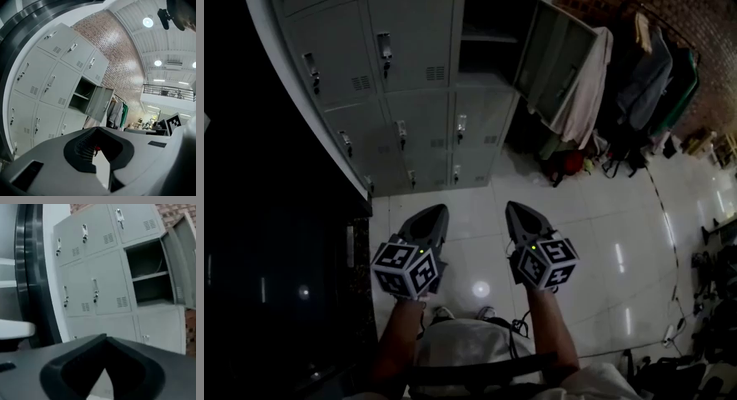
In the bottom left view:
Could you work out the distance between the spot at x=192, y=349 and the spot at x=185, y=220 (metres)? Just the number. 1.25
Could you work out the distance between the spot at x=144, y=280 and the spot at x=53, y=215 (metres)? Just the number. 1.28
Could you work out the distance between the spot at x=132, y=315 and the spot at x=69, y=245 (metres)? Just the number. 0.74
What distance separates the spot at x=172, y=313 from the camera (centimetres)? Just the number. 55
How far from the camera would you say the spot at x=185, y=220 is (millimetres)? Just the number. 242
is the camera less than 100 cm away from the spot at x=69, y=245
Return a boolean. True
